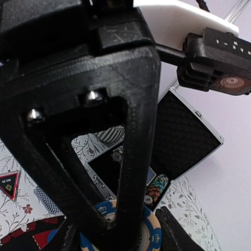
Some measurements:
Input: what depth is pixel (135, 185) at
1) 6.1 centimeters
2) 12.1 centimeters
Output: 1
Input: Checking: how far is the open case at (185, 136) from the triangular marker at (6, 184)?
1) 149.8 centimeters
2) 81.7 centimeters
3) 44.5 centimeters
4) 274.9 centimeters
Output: 3
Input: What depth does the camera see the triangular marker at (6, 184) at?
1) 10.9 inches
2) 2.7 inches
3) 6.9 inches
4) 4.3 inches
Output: 1
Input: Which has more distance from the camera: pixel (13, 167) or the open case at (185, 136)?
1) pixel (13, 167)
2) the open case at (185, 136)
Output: 2
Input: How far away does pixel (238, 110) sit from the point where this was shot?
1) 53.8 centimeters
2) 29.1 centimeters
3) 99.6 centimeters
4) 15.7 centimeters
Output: 1
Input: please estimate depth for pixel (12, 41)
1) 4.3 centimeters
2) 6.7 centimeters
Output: 1
